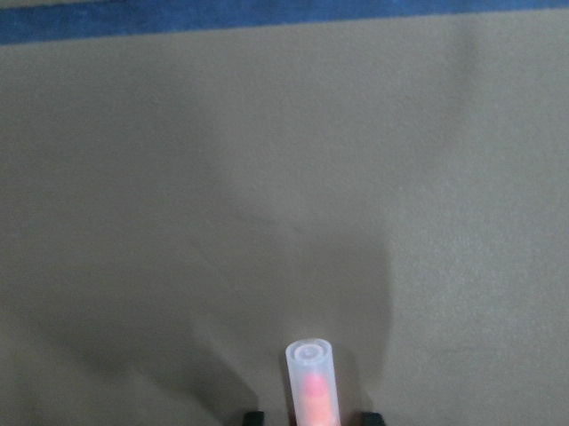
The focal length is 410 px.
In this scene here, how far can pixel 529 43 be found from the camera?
123mm

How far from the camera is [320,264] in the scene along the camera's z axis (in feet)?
0.465

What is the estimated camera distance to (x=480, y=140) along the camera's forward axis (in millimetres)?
130

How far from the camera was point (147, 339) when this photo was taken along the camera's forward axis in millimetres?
150

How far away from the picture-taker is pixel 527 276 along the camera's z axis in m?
0.141

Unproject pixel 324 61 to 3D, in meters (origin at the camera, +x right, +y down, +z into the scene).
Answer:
(0.012, -0.047, 0.125)

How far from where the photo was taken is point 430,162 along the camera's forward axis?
0.132m

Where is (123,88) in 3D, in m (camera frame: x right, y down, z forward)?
(-0.050, -0.040, 0.129)

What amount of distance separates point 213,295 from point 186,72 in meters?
0.075

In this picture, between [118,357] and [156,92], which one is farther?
[118,357]

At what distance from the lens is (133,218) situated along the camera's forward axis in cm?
13.9

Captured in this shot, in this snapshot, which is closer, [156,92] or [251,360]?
[156,92]

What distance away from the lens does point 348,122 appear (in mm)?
130

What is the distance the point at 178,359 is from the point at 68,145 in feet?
0.276

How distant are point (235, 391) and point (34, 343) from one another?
0.250ft

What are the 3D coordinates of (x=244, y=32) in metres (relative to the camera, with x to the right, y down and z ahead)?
(-0.012, -0.055, 0.124)

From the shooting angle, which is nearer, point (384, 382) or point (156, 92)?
point (156, 92)

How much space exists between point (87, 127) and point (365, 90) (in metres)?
0.088

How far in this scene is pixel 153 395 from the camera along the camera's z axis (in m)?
0.156

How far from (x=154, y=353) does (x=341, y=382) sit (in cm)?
7.0

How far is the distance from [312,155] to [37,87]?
8.9 centimetres
